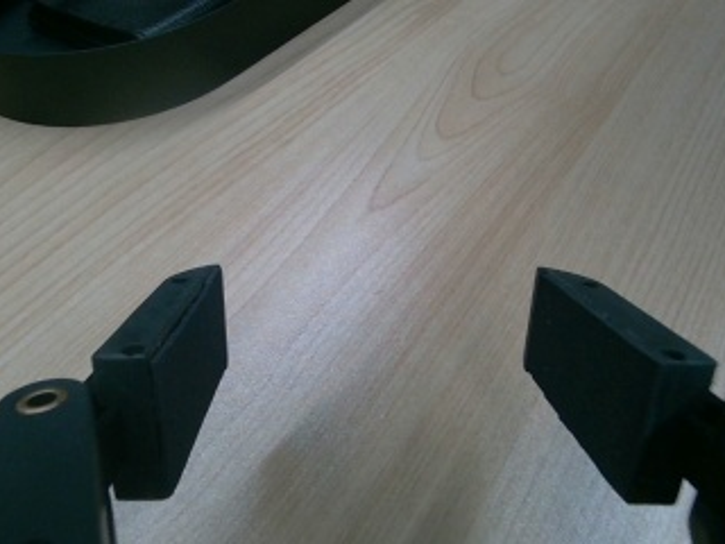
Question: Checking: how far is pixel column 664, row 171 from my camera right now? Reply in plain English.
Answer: The range from the camera to pixel column 664, row 171 is 7.1 in.

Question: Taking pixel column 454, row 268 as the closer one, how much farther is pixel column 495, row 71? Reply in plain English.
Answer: Behind pixel column 454, row 268, at a greater camera distance, sits pixel column 495, row 71, by 2.5 in.

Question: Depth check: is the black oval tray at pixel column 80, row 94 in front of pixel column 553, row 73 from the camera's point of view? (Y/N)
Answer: Y.

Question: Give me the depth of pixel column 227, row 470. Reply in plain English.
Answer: The estimated depth of pixel column 227, row 470 from the camera is 4.6 in.

